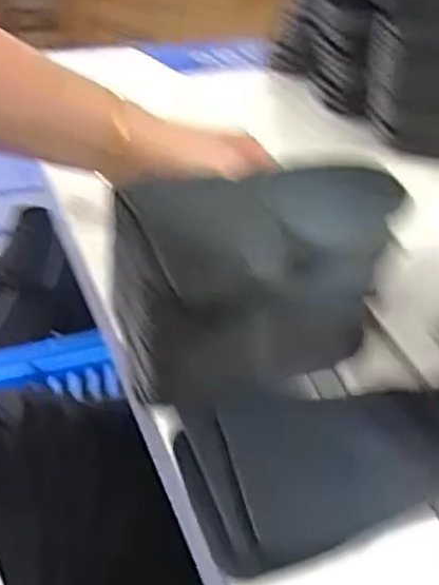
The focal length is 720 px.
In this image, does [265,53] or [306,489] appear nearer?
[306,489]

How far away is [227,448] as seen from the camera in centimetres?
36.0

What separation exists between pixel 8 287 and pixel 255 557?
780mm

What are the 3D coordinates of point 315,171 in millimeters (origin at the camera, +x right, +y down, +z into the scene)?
(56, -71, 431)

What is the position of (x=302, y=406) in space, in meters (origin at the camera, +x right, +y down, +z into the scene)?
(0.045, 0.063, 0.392)

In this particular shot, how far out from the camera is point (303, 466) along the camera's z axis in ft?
1.18

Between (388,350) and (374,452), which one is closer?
(374,452)

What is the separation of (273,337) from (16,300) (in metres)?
0.73

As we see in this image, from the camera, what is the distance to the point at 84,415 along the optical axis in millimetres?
525

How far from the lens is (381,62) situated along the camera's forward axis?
0.66m

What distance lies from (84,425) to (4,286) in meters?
0.56

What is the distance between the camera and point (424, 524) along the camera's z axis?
0.34m

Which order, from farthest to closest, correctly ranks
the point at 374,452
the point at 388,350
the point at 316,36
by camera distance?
the point at 316,36 → the point at 388,350 → the point at 374,452

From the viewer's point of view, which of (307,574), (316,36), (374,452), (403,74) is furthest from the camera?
(316,36)

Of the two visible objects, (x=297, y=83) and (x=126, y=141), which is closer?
(x=126, y=141)

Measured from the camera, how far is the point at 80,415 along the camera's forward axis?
52.4cm

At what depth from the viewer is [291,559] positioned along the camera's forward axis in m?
0.32

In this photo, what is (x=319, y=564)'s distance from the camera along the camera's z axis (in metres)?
0.33

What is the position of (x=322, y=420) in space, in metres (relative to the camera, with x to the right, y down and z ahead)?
(0.055, 0.069, 0.383)

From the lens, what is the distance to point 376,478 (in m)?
0.36

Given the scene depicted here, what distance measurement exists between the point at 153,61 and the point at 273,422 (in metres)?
0.51

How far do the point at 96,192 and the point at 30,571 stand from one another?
285 mm

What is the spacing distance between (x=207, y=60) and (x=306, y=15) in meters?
0.12
